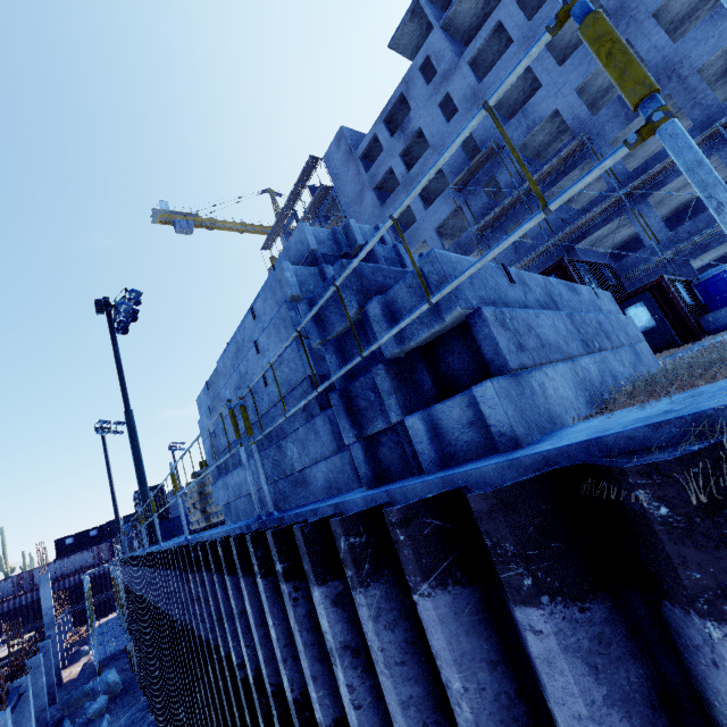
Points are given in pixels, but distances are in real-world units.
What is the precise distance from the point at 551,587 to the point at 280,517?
2560 mm

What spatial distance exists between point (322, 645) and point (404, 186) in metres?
34.6

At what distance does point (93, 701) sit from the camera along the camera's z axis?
1877 centimetres

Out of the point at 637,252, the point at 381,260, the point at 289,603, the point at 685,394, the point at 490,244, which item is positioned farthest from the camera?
the point at 490,244

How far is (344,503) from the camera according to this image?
237 cm

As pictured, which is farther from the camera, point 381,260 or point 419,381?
point 381,260

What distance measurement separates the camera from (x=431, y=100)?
2889 centimetres

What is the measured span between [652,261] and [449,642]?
2273cm

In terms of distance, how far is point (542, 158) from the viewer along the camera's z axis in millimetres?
27250

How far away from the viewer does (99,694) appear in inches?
742

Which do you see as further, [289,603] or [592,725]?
[289,603]

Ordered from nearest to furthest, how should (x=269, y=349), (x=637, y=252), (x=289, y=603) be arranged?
(x=289, y=603) → (x=269, y=349) → (x=637, y=252)

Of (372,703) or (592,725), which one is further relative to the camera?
(372,703)

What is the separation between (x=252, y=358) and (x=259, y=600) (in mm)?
2419

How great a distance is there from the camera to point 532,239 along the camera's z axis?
2419cm

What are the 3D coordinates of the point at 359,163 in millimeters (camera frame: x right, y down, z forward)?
(-394, -19891, 36062)

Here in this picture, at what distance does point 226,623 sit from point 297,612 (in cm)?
204

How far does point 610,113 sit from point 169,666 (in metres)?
30.0

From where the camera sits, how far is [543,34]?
1.22 meters

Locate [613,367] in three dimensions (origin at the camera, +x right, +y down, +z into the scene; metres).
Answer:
(2.13, 0.03, 3.09)

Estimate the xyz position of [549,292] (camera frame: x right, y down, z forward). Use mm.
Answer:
(1527, -584, 2988)

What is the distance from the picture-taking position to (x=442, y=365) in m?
2.17

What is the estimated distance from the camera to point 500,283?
236 cm
